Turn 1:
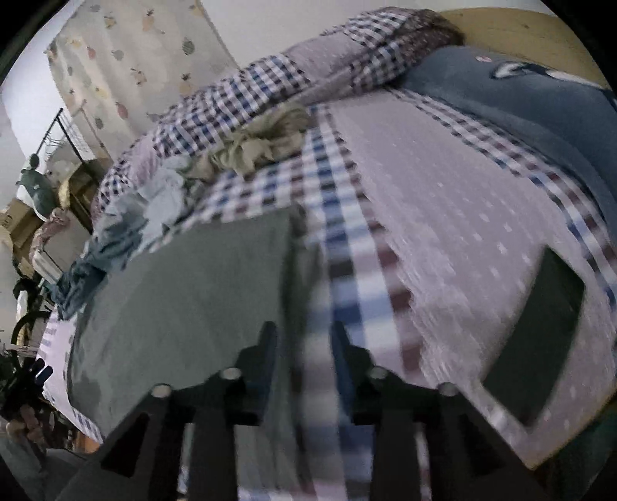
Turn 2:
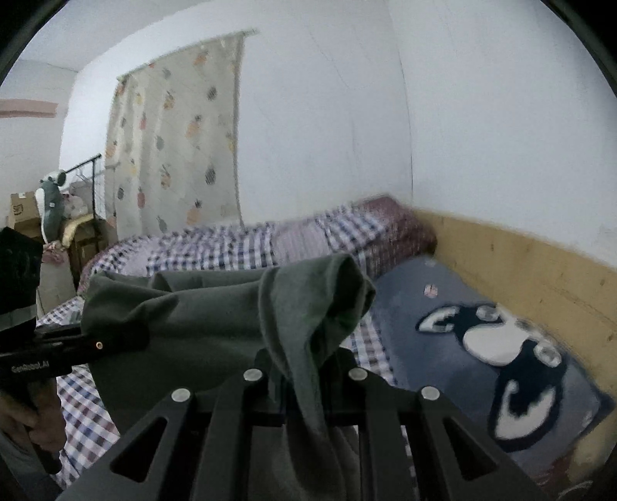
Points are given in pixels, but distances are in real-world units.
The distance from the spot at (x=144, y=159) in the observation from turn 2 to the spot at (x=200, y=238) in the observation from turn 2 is 881 mm.
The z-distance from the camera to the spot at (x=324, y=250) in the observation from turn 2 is 949 mm.
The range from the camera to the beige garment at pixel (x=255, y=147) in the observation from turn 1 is 434 mm.
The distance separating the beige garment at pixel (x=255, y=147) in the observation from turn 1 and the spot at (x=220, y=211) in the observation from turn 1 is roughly 157 mm.
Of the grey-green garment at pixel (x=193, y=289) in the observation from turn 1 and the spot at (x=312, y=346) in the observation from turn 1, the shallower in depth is the spot at (x=312, y=346) in the observation from turn 1.
